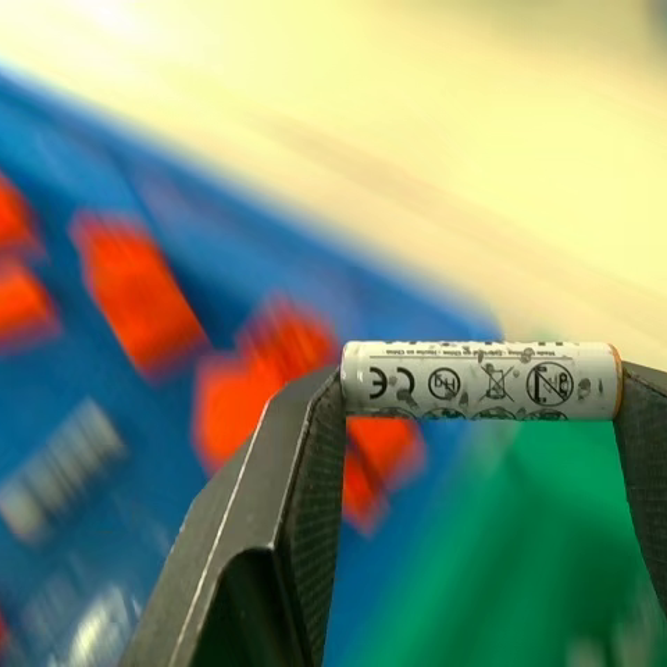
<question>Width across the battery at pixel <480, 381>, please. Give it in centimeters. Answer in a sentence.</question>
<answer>The battery at pixel <480, 381> is roughly 1.3 cm across.</answer>
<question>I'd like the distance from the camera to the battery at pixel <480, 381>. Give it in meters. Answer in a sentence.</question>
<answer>Relative to the camera, the battery at pixel <480, 381> sits at a depth of 0.092 m.</answer>
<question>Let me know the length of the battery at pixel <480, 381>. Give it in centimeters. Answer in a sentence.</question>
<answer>Measured along its longest side, the battery at pixel <480, 381> is about 4.7 cm.</answer>
